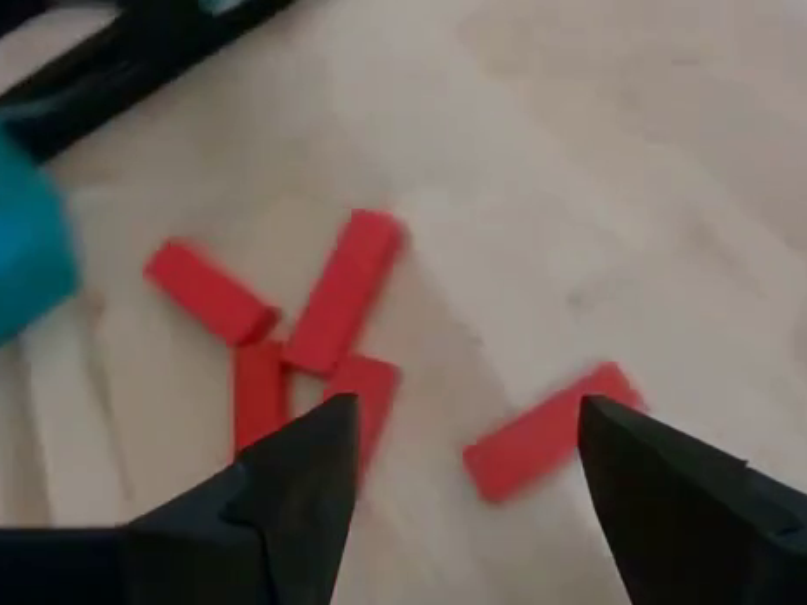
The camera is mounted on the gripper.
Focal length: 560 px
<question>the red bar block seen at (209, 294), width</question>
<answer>0.029 m</answer>
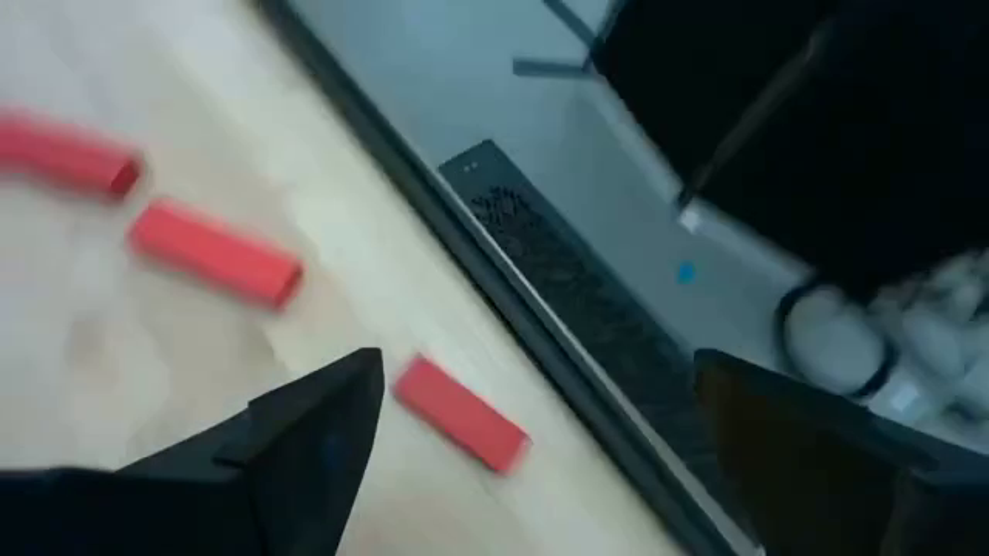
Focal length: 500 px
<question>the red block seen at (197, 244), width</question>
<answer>0.032 m</answer>
